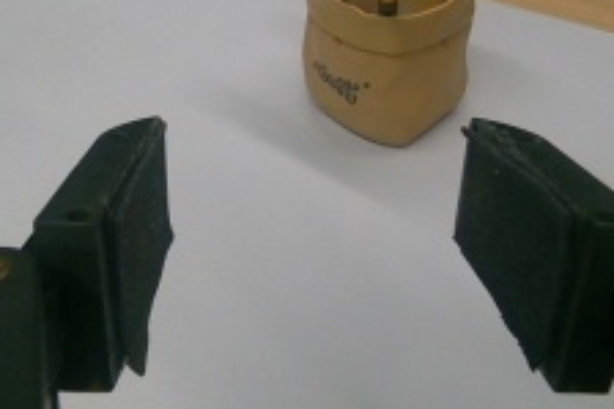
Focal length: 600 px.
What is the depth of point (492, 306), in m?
0.234
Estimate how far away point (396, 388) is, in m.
0.217
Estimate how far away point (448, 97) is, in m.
0.289
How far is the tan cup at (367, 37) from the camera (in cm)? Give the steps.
Physical size ~ 7.5 cm
Edges: (304, 32), (465, 47)
Apparent size = sqrt((465 - 304)**2 + (47 - 32)**2) = 162 px
Depth = focal length * physical size / apparent size = 600 * 7.5 / 162 = 27.8 cm
